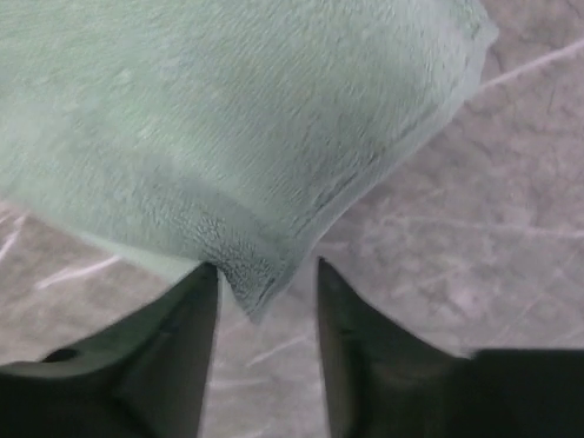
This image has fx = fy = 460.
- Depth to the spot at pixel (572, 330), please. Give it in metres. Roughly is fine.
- Estimated at 0.23 metres.
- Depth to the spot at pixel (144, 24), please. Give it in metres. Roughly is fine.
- Estimated at 0.12 metres.
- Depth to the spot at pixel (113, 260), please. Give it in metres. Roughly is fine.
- Estimated at 0.17 metres.
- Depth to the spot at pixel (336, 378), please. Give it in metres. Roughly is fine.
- Estimated at 0.10 metres.
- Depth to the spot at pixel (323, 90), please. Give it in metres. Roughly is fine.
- Estimated at 0.14 metres.
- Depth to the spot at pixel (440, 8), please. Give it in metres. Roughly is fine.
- Estimated at 0.13 metres.
